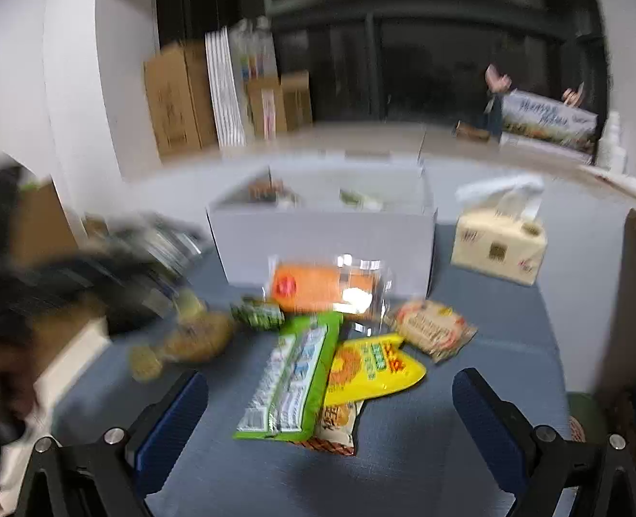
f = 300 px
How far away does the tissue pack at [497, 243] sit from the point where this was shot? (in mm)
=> Around 349 mm.
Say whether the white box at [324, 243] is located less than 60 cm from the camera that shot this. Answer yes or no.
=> Yes.
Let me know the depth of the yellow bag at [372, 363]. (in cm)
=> The depth is 25.2 cm.
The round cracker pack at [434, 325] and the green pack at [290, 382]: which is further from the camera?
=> I'd go with the round cracker pack.
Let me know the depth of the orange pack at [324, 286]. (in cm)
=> I'd say 34.2 cm.
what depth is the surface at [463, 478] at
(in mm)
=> Roughly 164 mm.
